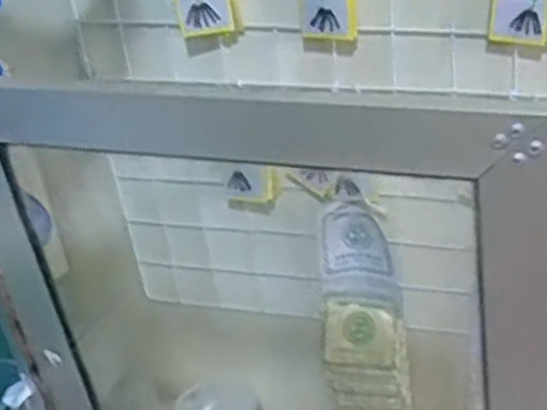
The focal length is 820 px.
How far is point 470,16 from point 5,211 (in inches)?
17.91

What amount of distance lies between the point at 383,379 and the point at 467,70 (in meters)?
0.36

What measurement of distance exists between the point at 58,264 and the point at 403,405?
44.8cm

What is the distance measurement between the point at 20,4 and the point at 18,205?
1.710ft

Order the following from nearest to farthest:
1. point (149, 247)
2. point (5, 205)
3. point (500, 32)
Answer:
point (5, 205) → point (500, 32) → point (149, 247)

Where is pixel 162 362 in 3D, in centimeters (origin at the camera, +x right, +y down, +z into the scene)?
(-13.6, 19.9, 106.7)

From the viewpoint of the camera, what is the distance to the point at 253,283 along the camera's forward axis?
0.98 metres

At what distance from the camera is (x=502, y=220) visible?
31.7 centimetres

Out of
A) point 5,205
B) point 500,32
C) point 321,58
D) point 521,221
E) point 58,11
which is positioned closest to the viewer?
point 521,221

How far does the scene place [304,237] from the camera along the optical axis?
2.974ft

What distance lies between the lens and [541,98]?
2.433ft

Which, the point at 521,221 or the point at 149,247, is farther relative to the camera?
the point at 149,247

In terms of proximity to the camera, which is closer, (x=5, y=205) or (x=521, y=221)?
(x=521, y=221)

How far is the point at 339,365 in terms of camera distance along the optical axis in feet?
3.08

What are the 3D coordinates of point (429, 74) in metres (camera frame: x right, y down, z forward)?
(0.147, -0.124, 0.770)

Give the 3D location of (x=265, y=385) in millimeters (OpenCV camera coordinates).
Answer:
(-9, 228, 1049)

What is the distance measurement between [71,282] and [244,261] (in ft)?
0.75

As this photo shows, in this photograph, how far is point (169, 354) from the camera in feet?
3.48

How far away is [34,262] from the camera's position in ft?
1.47

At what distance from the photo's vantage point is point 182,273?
100.1 cm

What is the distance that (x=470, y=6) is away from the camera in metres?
0.72

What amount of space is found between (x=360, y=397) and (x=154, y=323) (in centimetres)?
27.3

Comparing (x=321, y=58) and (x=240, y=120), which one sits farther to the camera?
(x=321, y=58)
